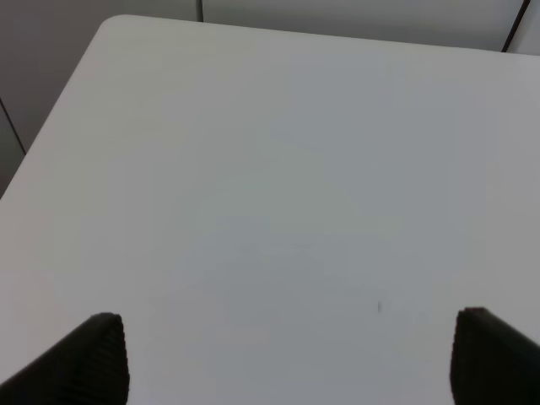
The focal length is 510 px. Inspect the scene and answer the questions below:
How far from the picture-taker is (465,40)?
2.125 feet

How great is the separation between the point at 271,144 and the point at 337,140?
2.60 inches

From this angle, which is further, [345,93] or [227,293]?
[345,93]

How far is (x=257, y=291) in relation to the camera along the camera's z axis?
0.382 metres

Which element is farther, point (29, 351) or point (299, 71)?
point (299, 71)

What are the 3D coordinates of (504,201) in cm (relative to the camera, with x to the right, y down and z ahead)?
(20.5, -0.5, 46.1)

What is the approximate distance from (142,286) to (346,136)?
0.806 ft

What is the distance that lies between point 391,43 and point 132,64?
0.986 ft

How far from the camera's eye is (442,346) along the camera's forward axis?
1.195 ft

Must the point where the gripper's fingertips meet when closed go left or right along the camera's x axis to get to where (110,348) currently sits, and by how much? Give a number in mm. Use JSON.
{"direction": "left", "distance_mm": 39}

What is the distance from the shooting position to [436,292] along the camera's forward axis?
15.46 inches

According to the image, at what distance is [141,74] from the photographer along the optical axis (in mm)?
540

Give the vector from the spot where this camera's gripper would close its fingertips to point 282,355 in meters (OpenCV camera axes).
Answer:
(0.001, 0.072, 0.227)

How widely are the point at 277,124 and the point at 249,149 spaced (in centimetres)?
4.6

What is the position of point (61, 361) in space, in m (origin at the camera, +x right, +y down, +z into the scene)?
(-0.040, 0.029, 0.096)

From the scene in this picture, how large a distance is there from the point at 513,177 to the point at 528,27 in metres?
0.239

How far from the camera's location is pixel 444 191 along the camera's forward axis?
463 mm

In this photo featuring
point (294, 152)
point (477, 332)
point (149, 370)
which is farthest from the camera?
point (294, 152)

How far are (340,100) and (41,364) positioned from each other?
478 mm

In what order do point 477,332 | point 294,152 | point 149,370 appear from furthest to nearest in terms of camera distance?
point 294,152
point 149,370
point 477,332

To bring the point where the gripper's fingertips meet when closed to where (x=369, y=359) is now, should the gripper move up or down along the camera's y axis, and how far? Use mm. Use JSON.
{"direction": "down", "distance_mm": 75}

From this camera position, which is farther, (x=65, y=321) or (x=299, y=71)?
(x=299, y=71)

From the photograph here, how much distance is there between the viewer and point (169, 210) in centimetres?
42.8

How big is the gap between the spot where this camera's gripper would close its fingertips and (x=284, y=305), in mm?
256

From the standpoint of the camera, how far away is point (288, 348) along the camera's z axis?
13.94 inches

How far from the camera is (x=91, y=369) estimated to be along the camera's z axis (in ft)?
0.337

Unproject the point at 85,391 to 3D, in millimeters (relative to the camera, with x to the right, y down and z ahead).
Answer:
(-37, 36, 100)
